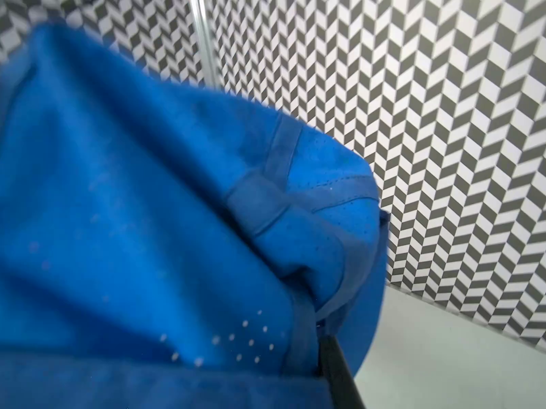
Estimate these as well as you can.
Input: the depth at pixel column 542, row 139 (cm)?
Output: 28.9 centimetres
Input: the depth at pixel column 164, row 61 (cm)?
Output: 60.1 centimetres
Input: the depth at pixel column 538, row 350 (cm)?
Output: 37.2 centimetres
